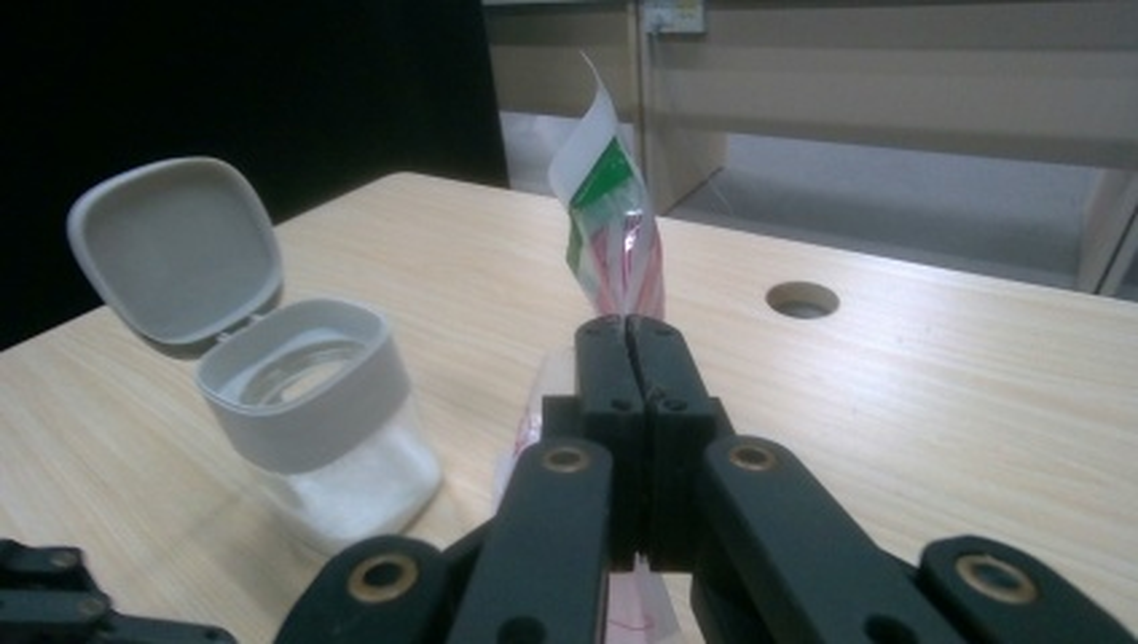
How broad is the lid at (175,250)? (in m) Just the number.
0.078
